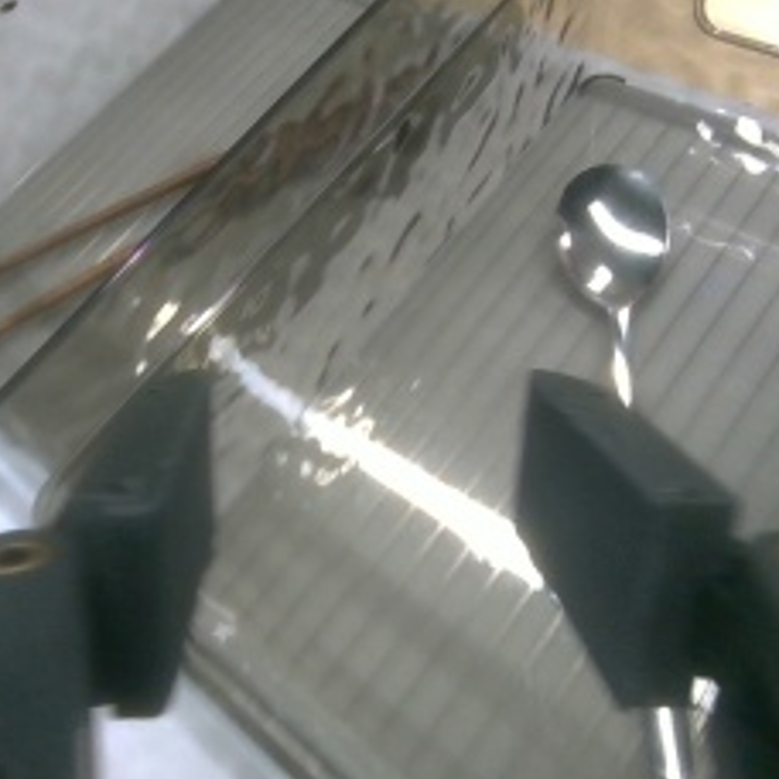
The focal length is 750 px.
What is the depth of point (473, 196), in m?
0.27
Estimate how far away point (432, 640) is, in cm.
21.0
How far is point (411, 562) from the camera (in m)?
0.22
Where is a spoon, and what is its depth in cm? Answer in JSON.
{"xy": [616, 237], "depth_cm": 23.6}
